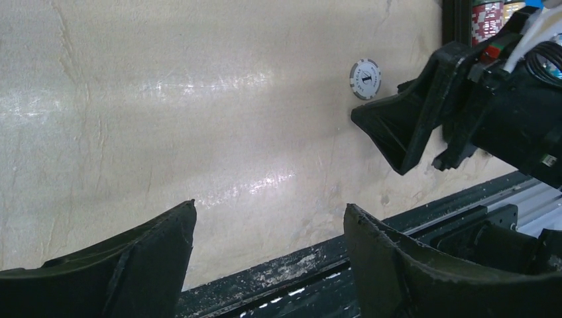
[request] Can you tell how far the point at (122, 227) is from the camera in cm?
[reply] About 20.8 cm
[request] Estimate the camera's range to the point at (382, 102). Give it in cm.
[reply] About 23.1 cm
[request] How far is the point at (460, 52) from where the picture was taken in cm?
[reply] About 16.2 cm
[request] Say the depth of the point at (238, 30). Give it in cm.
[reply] About 22.5 cm
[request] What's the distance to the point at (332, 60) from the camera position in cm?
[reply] About 26.9 cm
